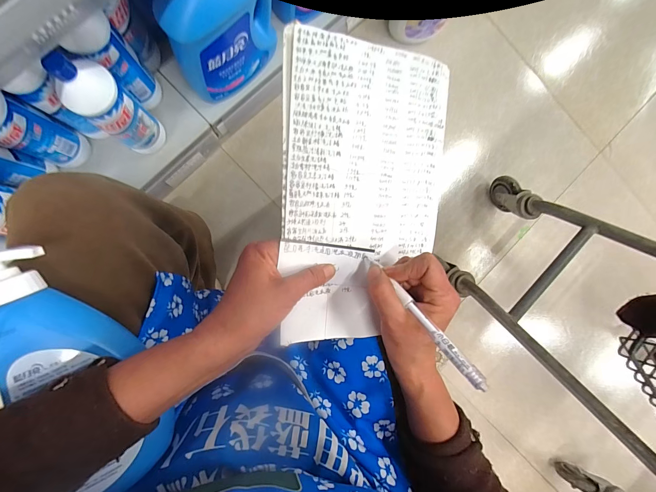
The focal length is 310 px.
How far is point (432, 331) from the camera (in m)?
0.254
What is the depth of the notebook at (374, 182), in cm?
30.1
